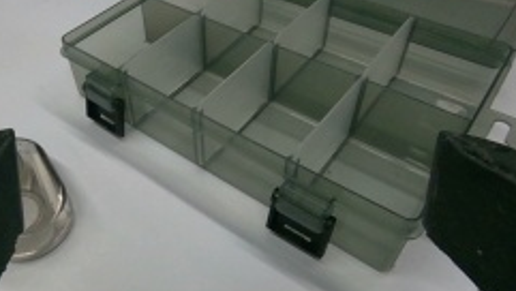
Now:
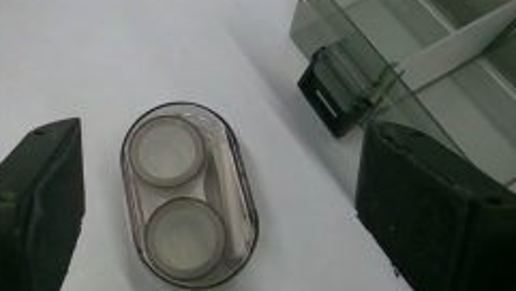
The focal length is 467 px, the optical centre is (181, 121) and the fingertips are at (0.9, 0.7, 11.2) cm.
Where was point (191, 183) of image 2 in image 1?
[24, 181]
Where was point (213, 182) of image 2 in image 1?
[32, 178]
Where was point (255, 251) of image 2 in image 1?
[76, 218]
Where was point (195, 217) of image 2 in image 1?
[23, 201]
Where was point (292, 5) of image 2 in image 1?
[70, 71]
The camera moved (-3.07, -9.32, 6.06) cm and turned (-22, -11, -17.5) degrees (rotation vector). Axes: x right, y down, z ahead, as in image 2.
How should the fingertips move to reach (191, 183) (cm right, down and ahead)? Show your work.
Same point in image 1: (24, 181)
Lens distortion: small
Without the rotation = (24, 181) rotated by (22, 11, 17.5) degrees = (131, -35)
Disparity in y = -35 - 183 = -218 px
Pixels from centre = -35 - 121 = -156 px
Depth = (focal length · move down - pixels from centre · move ahead) / disparity = (467 · (-9.32) - (-156) · 6.06) / (-218) = (-4352.44 - (-945.36)) / (-218) = -3407.08 / (-218) = 15.6 cm
Right of the camera = (x - centre x) · depth / focal length = (191 - 181) · 15.6 / 467 = 0.3 cm
Down from the camera = (y - centre y) · depth / focal length = (183 - 121) · 15.6 / 467 = 2.1 cm
Offset = (right, down, depth) - fingertips = (0.3, 2.1, 15.6) - (0.9, 0.7, 11.2) = (-0.6, 1.4, 4.4) cm
Between the fingers? no
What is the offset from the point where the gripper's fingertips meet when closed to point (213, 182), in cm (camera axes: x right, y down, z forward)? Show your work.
Same point in image 1: (32, 178)
Lens distortion: small
Without the rotation = (32, 178) rotated by (22, 11, 17.5) degrees = (139, -36)
Disparity in y = -36 - 182 = -218 px
Pixels from centre = -36 - 121 = -157 px
Depth = (focal length · move down - pixels from centre · move ahead) / disparity = (467 · (-9.32) - (-157) · 6.06) / (-218) = (-4352.44 - (-951.42)) / (-218) = -3401.02 / (-218) = 15.6 cm
Right of the camera = (x - centre x) · depth / focal length = (213 - 181) · 15.6 / 467 = 1.1 cm
Down from the camera = (y - centre y) · depth / focal length = (182 - 121) · 15.6 / 467 = 2.0 cm
Offset = (right, down, depth) - fingertips = (1.1, 2.0, 15.6) - (0.9, 0.7, 11.2) = (0.2, 1.3, 4.4) cm
Between the fingers? no
